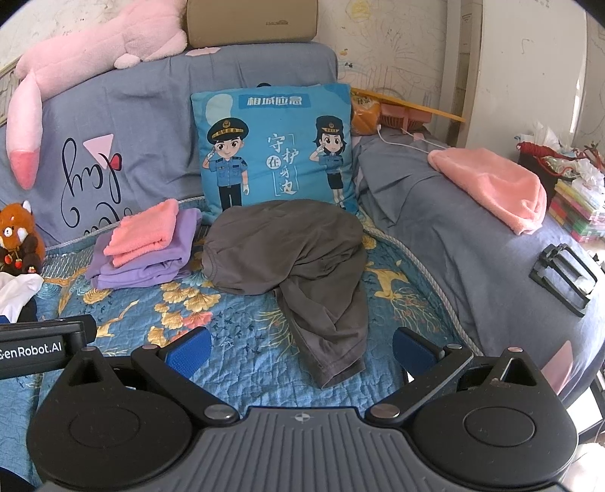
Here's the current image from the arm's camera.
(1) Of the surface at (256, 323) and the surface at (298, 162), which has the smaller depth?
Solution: surface at (256, 323)
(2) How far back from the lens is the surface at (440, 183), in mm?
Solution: 498
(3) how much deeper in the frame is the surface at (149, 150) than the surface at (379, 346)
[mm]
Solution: 221
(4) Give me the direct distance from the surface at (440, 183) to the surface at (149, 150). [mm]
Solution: 707
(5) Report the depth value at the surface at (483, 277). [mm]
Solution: 373
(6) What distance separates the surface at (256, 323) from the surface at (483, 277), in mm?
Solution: 366
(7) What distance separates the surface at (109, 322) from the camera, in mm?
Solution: 419
